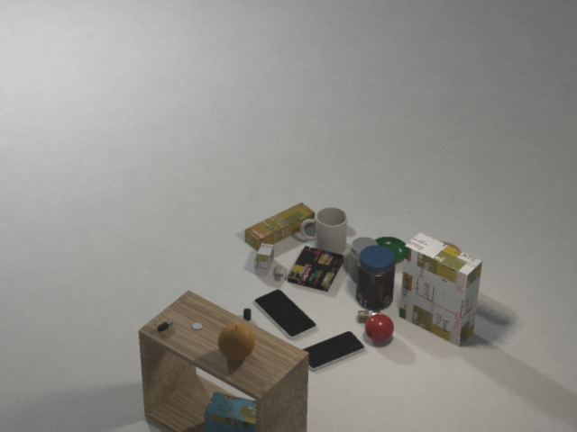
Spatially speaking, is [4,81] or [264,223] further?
[4,81]

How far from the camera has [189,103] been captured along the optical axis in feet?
12.804

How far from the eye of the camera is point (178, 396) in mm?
2992

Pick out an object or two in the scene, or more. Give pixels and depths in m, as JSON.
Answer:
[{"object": "phone", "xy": [334, 350], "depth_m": 3.115}, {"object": "jar", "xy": [375, 277], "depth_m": 3.168}]

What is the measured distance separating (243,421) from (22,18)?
74.71 inches

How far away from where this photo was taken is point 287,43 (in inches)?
163.92

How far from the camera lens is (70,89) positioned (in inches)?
155.64

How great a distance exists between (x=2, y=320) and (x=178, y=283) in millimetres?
417

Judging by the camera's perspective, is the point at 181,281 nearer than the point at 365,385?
No

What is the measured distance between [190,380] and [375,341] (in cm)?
42.6

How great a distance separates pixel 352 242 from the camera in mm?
3277

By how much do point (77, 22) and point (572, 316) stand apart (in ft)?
6.028

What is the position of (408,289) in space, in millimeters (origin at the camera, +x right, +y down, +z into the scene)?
(271, 165, 3149)

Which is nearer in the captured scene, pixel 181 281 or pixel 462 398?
pixel 462 398

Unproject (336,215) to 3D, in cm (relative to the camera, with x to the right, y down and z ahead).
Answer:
(11.7, -0.1, 339.7)

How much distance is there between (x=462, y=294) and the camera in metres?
3.051

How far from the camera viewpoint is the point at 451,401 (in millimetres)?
3005

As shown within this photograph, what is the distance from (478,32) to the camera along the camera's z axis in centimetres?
422.6
